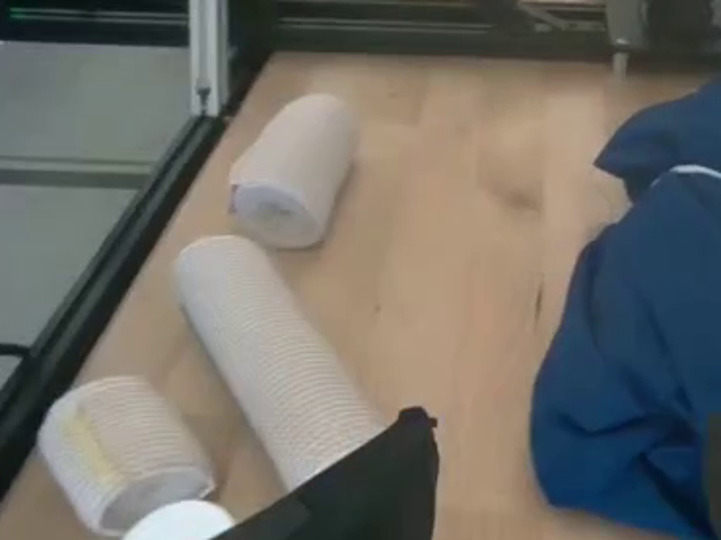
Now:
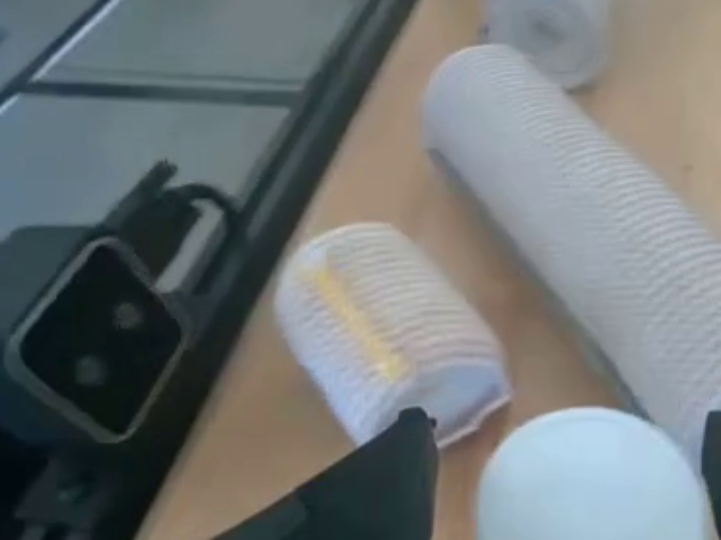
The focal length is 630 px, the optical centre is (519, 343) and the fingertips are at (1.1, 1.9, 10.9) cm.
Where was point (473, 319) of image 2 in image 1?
[184, 439]
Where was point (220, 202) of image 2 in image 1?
[18, 352]
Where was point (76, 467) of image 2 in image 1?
out of view
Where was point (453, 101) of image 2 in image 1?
[191, 280]
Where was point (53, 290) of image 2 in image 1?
out of view
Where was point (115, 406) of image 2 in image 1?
out of view
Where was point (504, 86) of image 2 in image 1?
[224, 271]
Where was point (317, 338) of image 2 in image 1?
[66, 463]
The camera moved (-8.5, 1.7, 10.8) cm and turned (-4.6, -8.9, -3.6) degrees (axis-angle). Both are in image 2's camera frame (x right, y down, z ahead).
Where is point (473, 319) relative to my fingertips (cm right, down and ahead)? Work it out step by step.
In image 1: (184, 439)
Lens distortion: small
With the camera's turn undone = (184, 439) rotated by (4.6, 8.9, 3.6) degrees = (299, 366)
Parallax in x = 299 - 473 = -174 px
Pixels from centre = 299 - 519 = -220 px
Depth = (focal length * move right - pixels from centre * move ahead) / parallax = (630 * (-8.5) - (-220) * 10.8) / (-174) = (-5355 - (-2376)) / (-174) = -2979 / (-174) = 17.1 cm
Right of the camera = (x - centre x) * depth / focal length = (473 - 519) * 17.1 / 630 = -1.2 cm
Down from the camera = (y - centre y) * depth / focal length = (319 - 343) * 17.1 / 630 = -0.7 cm
From the fingertips = (right, down, depth) - fingertips = (-1.2, -0.7, 17.1) - (1.1, 1.9, 10.9) = (-2.3, -2.6, 6.2) cm
Between the fingers? no
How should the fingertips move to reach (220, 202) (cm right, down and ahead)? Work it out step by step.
In image 1: (18, 352)
Lens distortion: small
With the camera's turn undone = (18, 352) rotated by (4.6, 8.9, 3.6) degrees = (162, 277)
Parallax in y = 277 - 202 = 75 px
Pixels from centre = 277 - 343 = -66 px
Depth = (focal length * move down - pixels from centre * move ahead) / parallax = (630 * 1.7 - (-66) * 10.8) / 75 = (1071 - (-712.8)) / 75 = 1783.8 / 75 = 23.8 cm
Right of the camera ~ -11.4 cm
Down from the camera ~ -5.3 cm
From the fingertips = (right, down, depth) - fingertips = (-11.4, -5.3, 23.8) - (1.1, 1.9, 10.9) = (-12.5, -7.2, 12.9) cm
Between the fingers? no
